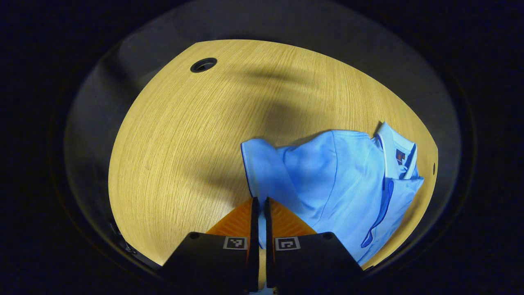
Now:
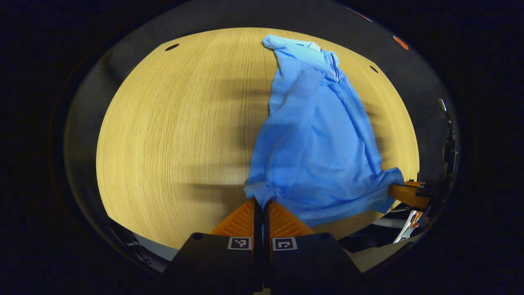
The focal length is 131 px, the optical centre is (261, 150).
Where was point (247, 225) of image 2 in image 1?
on the gripper
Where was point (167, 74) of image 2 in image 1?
[219, 134]
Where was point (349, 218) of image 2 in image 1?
out of view
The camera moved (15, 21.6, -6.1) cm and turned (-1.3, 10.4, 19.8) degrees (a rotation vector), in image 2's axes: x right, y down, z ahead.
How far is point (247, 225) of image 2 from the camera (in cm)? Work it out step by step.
Same point in image 1: it moves with the camera, so can't triangulate
Depth ≈ 9.1 cm
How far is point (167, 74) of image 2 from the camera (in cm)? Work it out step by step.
Same point in image 1: (219, 134)
Lens distortion: too large to triangulate
Depth ≈ 21.0 cm
